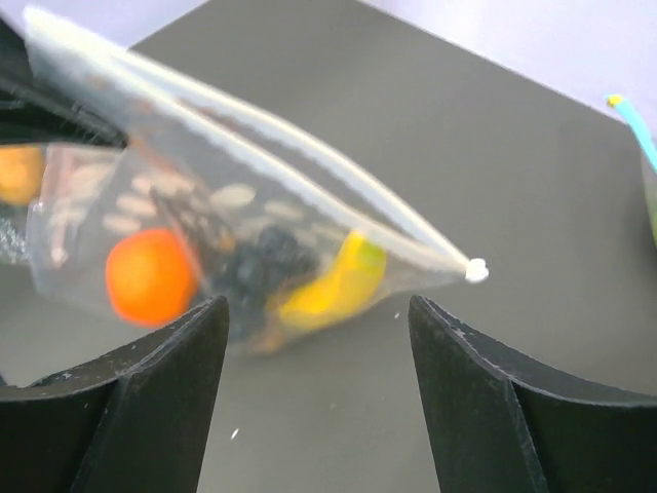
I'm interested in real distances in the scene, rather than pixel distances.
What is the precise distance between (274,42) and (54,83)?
530 millimetres

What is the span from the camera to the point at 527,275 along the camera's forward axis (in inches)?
16.38

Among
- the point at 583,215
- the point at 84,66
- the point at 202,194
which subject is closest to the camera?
the point at 84,66

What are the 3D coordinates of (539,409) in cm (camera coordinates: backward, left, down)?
(-6.0, -3.2, 2.4)

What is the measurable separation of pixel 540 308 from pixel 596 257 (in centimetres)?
9.3

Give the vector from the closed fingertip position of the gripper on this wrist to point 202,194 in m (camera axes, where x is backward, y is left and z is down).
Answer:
(-0.064, 0.063, -0.049)

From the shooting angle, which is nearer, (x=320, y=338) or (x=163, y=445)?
(x=163, y=445)

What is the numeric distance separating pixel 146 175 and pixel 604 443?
0.21 m

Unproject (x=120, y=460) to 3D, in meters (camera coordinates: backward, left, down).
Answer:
(-0.070, 0.036, 0.037)

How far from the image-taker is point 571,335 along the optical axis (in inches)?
15.11

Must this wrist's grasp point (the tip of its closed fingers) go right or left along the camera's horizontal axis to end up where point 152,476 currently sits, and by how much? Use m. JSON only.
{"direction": "left", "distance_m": 0.033}

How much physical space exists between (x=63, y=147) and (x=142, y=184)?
38 millimetres

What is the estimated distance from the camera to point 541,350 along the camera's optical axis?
378 millimetres

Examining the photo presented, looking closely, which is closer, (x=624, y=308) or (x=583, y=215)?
(x=624, y=308)

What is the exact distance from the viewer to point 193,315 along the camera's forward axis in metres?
0.12

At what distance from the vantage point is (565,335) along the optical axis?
384 millimetres

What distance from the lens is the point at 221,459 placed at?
1.134ft

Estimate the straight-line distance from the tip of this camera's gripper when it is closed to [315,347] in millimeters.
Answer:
252

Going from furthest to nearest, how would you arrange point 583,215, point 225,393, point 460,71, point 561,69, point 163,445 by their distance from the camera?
point 460,71, point 561,69, point 583,215, point 225,393, point 163,445

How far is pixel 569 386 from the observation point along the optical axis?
2.80 inches

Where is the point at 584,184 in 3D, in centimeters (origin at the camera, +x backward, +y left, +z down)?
(-46.9, -30.2, -7.7)

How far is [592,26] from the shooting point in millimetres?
470

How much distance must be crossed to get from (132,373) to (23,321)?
43.9 cm

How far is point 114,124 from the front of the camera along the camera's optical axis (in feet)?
0.58

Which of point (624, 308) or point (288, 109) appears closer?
point (624, 308)

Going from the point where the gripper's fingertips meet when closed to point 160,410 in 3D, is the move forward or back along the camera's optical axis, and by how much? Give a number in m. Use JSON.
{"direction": "back", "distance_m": 0.063}

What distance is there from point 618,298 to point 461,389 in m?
0.40
